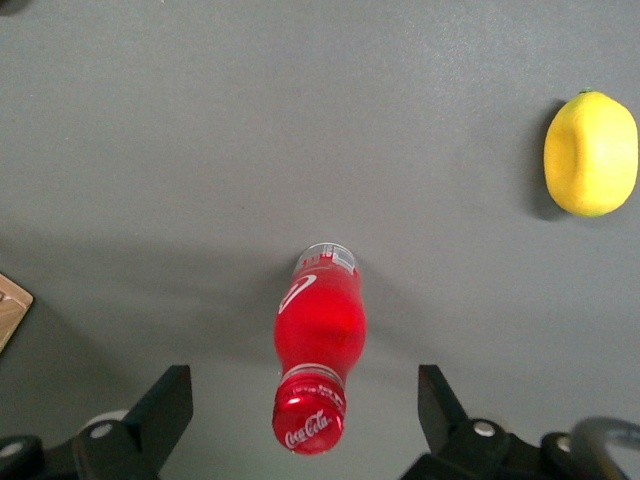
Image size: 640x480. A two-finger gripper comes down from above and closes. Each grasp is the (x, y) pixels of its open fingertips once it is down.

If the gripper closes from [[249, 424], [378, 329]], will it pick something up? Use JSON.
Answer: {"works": true}

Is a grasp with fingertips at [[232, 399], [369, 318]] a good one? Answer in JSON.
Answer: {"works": true}

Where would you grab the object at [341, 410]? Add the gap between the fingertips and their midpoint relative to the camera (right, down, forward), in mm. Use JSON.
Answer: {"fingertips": [[256, 355], [371, 364]], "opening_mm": 50, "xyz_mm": [-5, 51, 165]}

